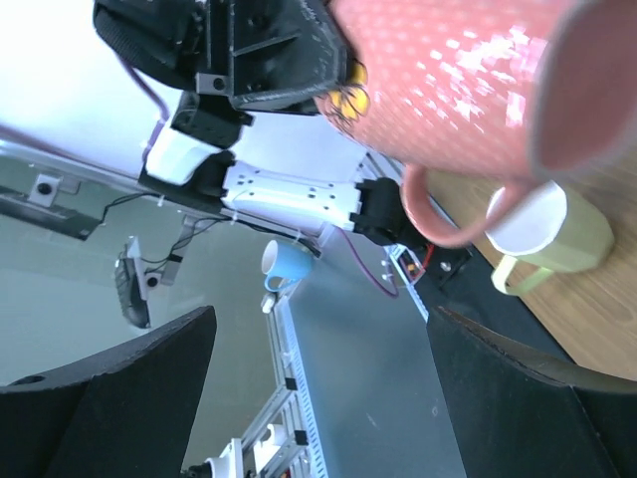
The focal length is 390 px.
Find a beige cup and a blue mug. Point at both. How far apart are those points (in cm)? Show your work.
Beige cup: at (558, 233), depth ≈ 32.9 cm
Blue mug: at (284, 261), depth ≈ 89.5 cm
Offset in the image plane ≈ 29.4 cm
Depth offset = 89.5 - 32.9 = 56.6 cm
Distance = √(offset in the image plane² + depth offset²) = √(29.4² + 56.6²) = 63.8 cm
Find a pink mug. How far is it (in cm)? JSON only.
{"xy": [514, 92], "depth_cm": 8.6}
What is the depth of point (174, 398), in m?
0.104
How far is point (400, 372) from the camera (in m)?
0.597
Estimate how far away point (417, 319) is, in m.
0.599
